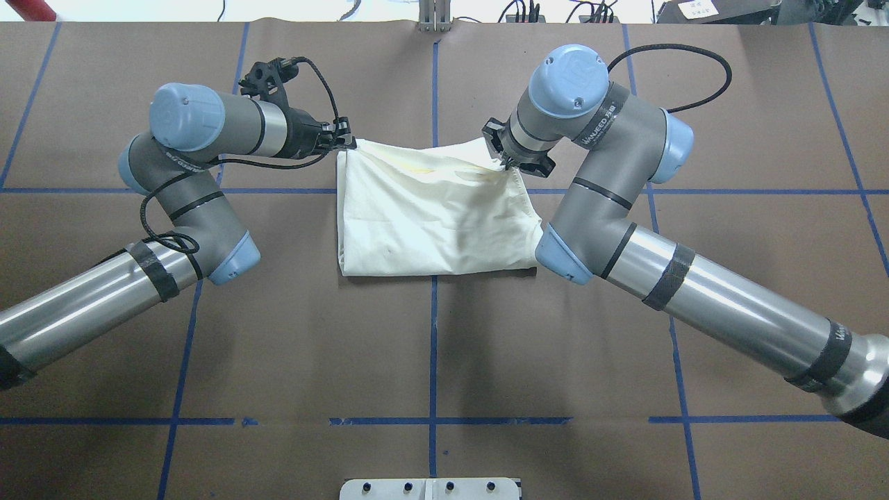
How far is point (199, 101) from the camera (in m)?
0.55
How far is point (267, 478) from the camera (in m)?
0.73
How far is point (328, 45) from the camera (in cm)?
102.0
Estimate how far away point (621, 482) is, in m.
0.73
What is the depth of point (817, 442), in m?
0.76
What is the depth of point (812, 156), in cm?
93.6
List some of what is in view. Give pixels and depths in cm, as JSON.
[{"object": "red water bottle", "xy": [30, 10], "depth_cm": 112.4}, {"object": "black power adapter box", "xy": [671, 12], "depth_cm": 112.0}, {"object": "aluminium frame post", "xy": [434, 15], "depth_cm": 99.2}]
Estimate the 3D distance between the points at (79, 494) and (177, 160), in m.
0.53
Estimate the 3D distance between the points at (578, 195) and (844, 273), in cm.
63.1
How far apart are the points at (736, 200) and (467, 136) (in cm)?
51.5
